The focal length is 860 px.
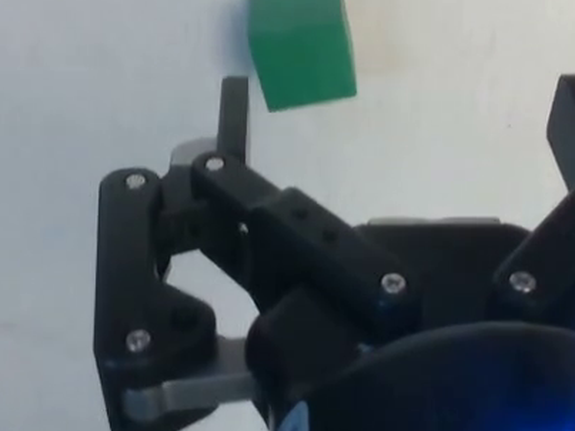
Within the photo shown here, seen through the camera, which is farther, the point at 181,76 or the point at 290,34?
the point at 181,76

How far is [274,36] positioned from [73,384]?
396 mm

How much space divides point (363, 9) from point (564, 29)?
116mm

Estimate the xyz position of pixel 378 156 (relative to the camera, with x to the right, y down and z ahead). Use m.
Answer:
(0.059, -0.038, 0.556)

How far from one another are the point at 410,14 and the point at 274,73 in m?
0.092

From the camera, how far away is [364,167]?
0.563 m

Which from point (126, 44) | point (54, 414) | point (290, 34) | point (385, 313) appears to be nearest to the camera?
point (385, 313)

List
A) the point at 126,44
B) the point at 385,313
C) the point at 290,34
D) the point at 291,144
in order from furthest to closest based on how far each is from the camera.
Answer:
the point at 291,144, the point at 126,44, the point at 290,34, the point at 385,313

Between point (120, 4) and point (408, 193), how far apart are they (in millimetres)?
220

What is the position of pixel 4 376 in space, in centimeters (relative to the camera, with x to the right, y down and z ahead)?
(-22.9, 13.0, 71.0)

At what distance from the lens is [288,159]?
55.9 centimetres

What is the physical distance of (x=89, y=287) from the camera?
2.103 feet

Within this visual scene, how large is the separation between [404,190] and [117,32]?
0.689 feet

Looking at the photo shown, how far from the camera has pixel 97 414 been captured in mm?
745

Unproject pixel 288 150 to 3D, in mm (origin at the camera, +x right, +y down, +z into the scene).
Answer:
(1, -42, 554)

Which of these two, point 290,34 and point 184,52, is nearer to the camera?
point 290,34

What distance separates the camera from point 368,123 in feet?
1.769

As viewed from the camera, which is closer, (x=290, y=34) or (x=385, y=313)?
(x=385, y=313)

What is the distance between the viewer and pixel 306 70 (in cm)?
45.6

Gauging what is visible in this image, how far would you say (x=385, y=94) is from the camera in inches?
20.70

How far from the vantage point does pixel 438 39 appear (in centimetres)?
50.0

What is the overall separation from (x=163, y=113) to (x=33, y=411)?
0.337 metres

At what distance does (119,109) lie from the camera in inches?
21.11
